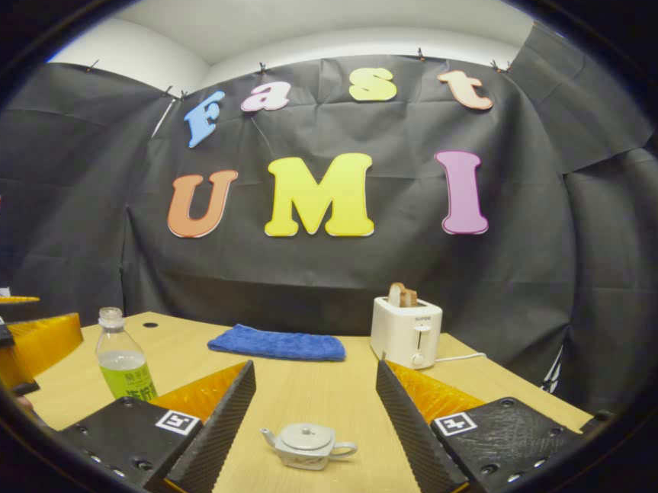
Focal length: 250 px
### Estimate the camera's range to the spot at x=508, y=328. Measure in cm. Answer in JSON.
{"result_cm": 58.2}

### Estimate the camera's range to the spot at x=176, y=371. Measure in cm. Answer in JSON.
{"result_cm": 37.5}

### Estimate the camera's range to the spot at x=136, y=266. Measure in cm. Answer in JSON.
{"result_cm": 83.4}

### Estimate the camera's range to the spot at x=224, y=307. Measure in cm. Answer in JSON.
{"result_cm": 76.8}

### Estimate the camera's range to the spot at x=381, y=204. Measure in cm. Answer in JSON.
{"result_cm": 73.1}

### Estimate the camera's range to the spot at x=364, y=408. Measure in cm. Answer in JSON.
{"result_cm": 32.4}

